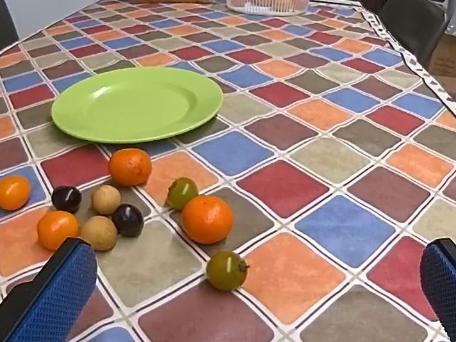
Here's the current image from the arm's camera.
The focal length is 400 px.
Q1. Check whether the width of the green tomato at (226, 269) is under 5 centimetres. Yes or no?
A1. Yes.

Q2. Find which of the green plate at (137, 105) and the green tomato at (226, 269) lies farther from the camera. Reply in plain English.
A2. The green plate is further away.

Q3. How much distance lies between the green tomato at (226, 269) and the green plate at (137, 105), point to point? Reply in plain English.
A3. The distance is about 30.7 centimetres.

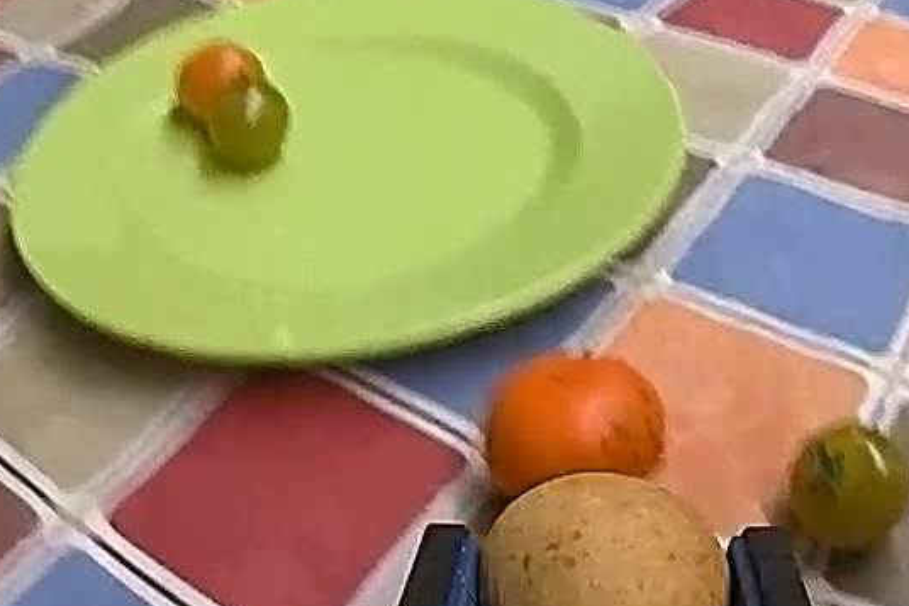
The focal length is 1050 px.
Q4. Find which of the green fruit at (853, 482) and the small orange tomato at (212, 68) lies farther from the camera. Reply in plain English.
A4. The small orange tomato is further away.

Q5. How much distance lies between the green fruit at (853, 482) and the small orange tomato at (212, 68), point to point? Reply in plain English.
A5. The distance is about 24.9 centimetres.

